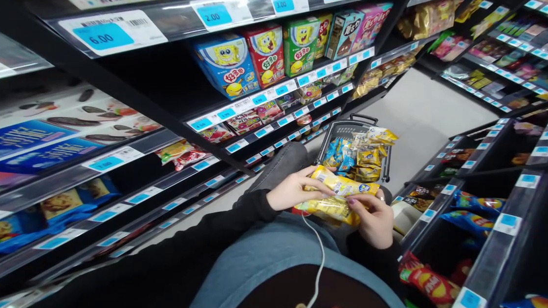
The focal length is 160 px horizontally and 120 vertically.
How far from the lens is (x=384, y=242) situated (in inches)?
8.37

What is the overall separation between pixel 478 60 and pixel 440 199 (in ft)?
5.411

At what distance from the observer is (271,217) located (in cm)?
26.0

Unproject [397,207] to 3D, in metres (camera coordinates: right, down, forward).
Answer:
(0.781, 0.456, 0.870)

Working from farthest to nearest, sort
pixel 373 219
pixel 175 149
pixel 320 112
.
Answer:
pixel 320 112 → pixel 175 149 → pixel 373 219

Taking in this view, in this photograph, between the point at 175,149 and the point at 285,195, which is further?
the point at 175,149

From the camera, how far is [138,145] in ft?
1.345

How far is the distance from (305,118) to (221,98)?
1.604 ft

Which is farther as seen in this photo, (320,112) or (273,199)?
(320,112)

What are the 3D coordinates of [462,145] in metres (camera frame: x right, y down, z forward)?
(1.549, -0.090, 0.985)

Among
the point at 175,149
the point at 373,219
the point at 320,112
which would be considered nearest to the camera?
the point at 373,219

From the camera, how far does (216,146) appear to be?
1.922ft

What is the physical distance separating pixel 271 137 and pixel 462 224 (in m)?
0.977

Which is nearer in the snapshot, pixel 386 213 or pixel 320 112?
pixel 386 213

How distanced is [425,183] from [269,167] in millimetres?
1166

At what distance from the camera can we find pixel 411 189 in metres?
0.925

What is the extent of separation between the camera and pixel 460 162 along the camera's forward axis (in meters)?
0.863

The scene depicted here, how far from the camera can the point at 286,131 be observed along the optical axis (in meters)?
0.881

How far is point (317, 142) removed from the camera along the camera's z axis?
3.829 feet

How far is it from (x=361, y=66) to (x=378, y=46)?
0.405ft

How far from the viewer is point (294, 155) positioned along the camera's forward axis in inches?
21.87

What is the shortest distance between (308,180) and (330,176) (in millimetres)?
41

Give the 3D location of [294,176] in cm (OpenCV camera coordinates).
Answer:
(3.7, 5.1, 26.7)
